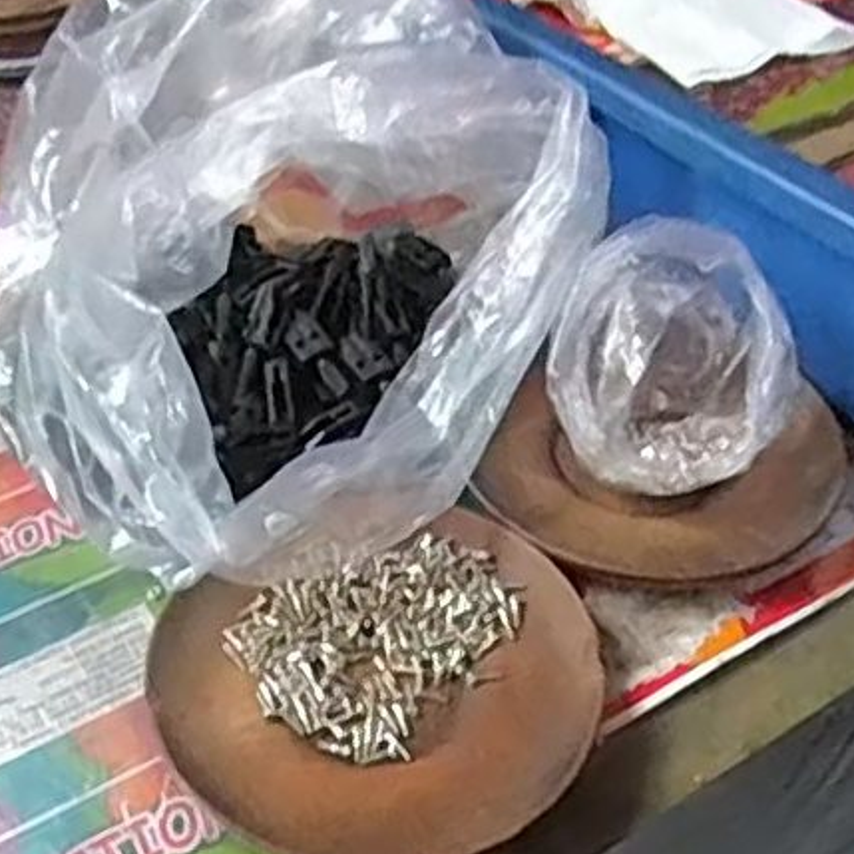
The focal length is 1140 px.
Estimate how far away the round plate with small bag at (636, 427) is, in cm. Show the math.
Edges: (738, 241), (566, 566)
Real span ~ 10.9 cm
Span in pixels = sqrt((738 - 566)**2 + (566 - 241)**2) = 368 px
Depth = focal length * real span / span in pixels = 1140 * 10.9 / 368 = 33.8 cm
